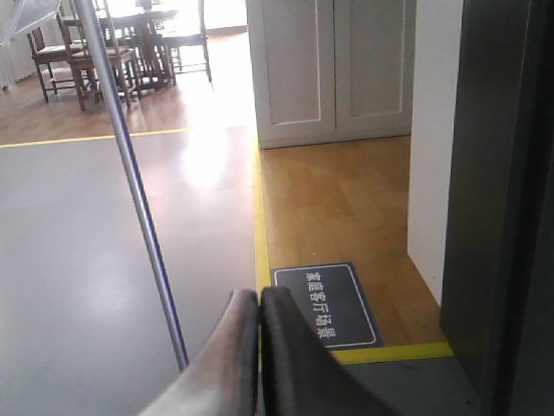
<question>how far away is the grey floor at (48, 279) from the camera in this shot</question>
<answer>Depth: 1.90 m.</answer>
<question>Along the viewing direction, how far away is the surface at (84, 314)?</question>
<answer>It's roughly 1.69 m from the lens.</answer>
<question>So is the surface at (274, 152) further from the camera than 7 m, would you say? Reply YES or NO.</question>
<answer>NO</answer>
